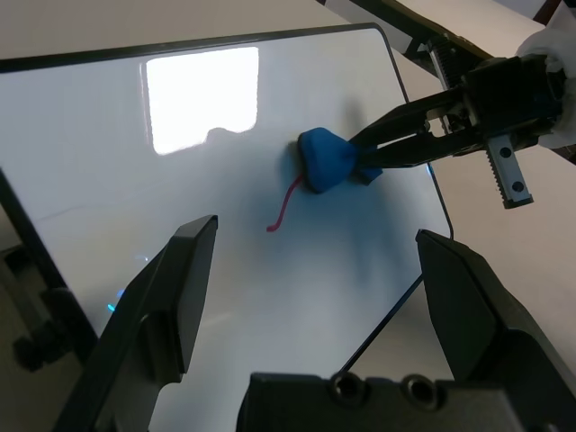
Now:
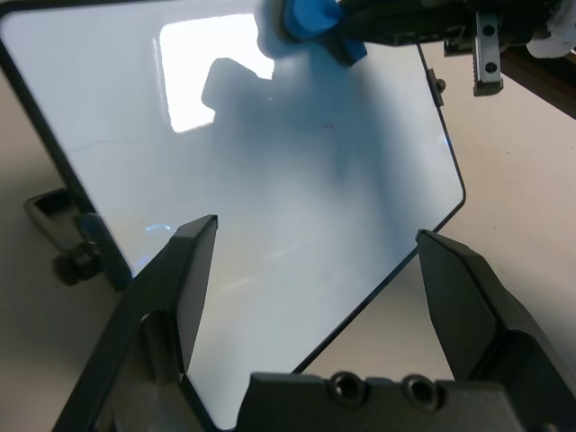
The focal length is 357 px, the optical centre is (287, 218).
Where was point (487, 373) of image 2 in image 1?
on the gripper
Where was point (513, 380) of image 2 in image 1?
on the gripper
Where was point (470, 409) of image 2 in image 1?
on the gripper
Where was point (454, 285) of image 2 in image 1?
on the gripper
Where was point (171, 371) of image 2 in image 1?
on the gripper
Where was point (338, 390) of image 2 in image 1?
on the gripper
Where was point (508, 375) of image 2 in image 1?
on the gripper
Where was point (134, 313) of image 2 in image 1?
on the gripper
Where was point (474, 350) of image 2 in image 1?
on the gripper
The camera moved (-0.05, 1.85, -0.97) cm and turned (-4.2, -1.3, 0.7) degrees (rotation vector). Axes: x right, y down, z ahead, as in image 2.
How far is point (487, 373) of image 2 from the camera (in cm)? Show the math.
Match in image 1: it moves with the camera, so can't triangulate
Estimated depth ≈ 8.5 cm
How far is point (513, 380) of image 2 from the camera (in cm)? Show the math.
Match in image 1: it moves with the camera, so can't triangulate
Estimated depth ≈ 7.9 cm
